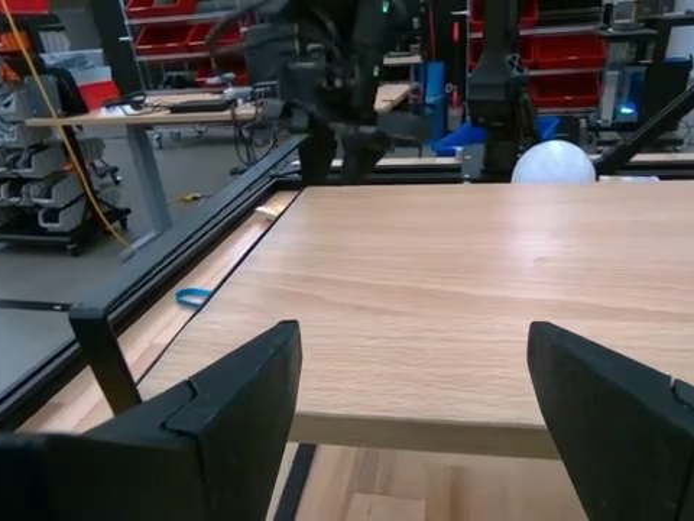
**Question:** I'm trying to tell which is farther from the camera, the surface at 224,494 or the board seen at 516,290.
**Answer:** The board seen at 516,290

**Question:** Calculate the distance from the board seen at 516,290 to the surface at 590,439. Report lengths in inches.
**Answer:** 4.4 inches

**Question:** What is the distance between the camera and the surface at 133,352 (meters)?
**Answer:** 0.423 meters

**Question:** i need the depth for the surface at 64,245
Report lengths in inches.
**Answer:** 111.8 inches

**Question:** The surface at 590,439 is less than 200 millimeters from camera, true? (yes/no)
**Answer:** Yes

